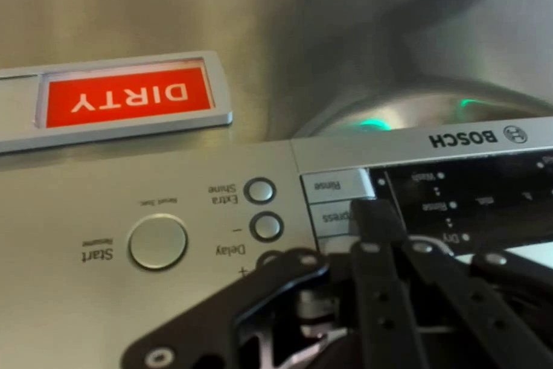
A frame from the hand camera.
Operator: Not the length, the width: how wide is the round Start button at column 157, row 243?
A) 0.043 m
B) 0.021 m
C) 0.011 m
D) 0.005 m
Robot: B) 0.021 m
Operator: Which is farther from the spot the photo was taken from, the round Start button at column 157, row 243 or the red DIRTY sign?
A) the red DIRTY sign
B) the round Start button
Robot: A) the red DIRTY sign
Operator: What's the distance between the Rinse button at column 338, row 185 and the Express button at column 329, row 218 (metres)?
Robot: 0.016 m
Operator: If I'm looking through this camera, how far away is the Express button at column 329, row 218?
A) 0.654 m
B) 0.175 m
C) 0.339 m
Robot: B) 0.175 m
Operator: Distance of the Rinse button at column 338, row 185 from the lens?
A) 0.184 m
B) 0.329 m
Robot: A) 0.184 m
